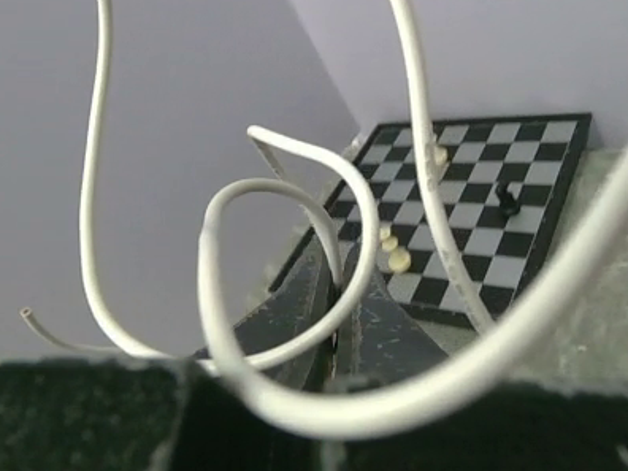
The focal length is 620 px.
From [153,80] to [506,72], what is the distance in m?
0.418

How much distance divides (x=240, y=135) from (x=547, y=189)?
0.380 meters

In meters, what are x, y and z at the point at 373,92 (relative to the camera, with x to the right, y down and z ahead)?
(0.086, -0.207, 0.883)

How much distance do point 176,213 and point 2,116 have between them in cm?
21.2

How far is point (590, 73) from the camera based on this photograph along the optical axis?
677 mm

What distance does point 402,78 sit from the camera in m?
0.834

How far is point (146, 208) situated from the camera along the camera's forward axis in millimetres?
705

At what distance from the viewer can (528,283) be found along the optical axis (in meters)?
0.594

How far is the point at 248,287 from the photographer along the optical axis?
823 mm

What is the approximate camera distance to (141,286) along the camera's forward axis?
71.1 centimetres

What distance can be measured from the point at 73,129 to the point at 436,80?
0.448 metres

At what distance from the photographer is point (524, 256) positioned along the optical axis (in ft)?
2.029

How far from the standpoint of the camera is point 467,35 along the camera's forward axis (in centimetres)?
72.4

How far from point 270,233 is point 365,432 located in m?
0.811

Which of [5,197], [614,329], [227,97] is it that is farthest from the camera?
[227,97]

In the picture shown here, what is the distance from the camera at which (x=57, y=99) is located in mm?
619

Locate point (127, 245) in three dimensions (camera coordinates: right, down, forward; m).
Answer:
(-0.199, 0.009, 0.692)

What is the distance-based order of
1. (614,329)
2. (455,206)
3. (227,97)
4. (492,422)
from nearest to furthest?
(492,422) → (614,329) → (455,206) → (227,97)

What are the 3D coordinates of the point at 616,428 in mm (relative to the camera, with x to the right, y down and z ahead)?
(16, 10, 32)

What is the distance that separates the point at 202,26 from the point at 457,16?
0.996 feet

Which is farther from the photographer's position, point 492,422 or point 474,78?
point 474,78

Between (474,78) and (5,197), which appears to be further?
(474,78)

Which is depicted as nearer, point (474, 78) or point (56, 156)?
point (56, 156)
